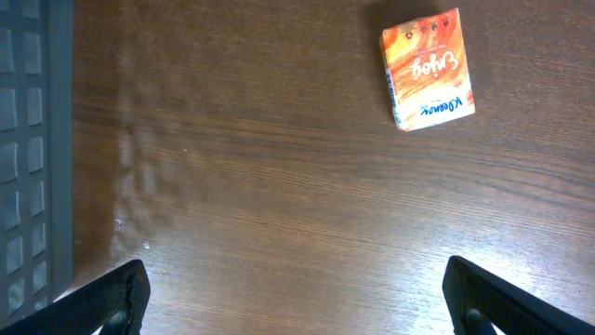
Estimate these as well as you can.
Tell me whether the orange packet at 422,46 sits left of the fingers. no
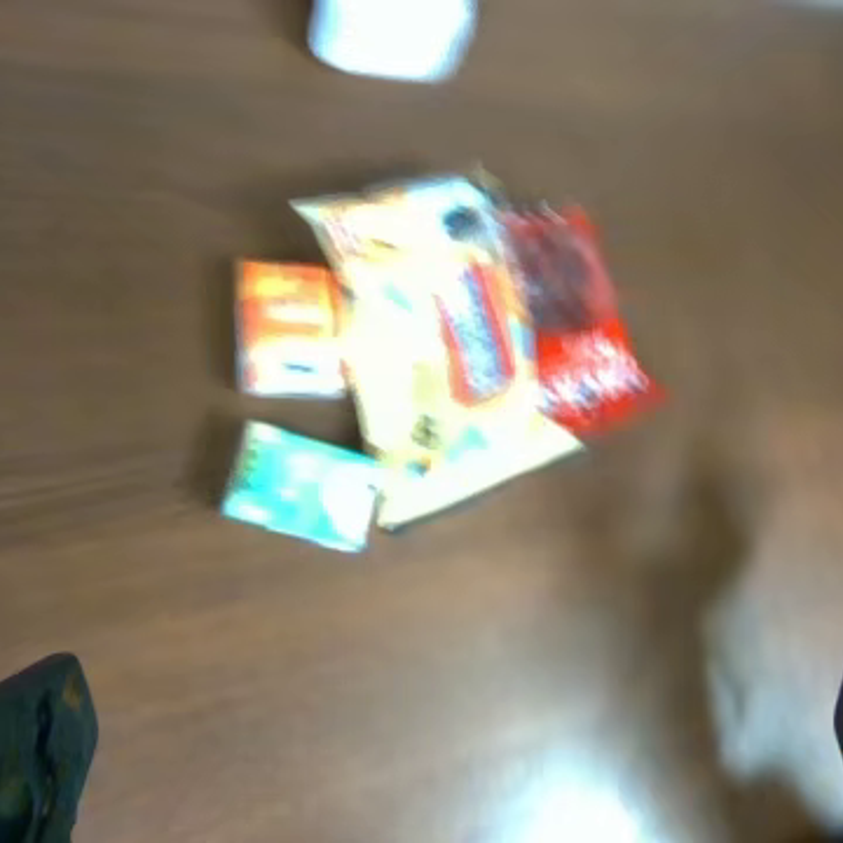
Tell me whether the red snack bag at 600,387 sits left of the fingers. no
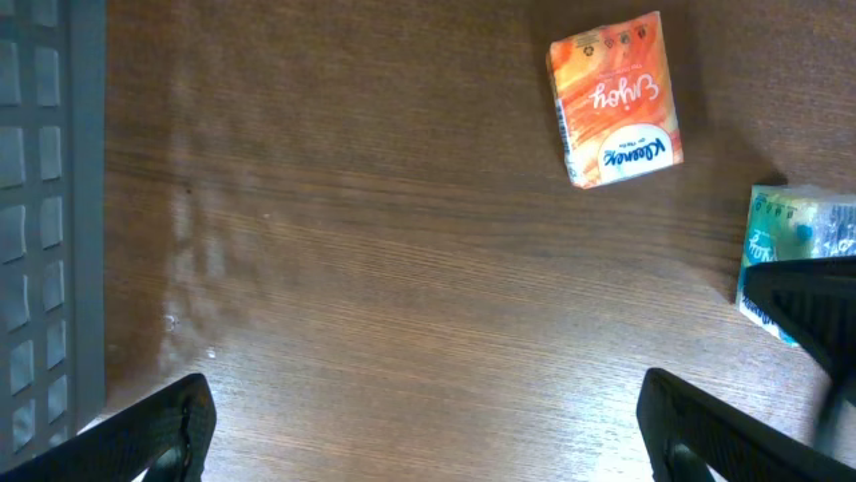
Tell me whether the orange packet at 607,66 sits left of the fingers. no
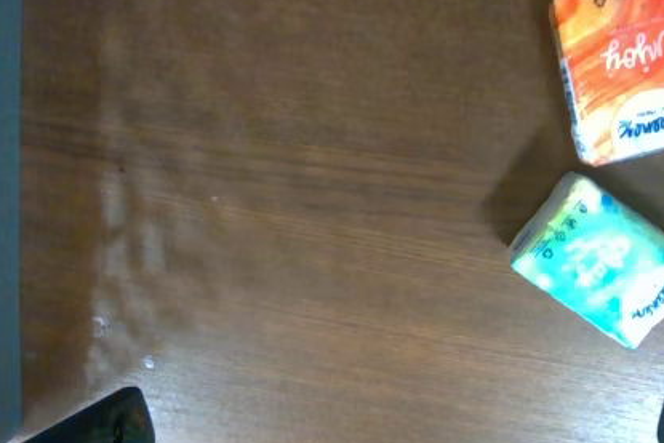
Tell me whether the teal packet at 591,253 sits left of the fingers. no
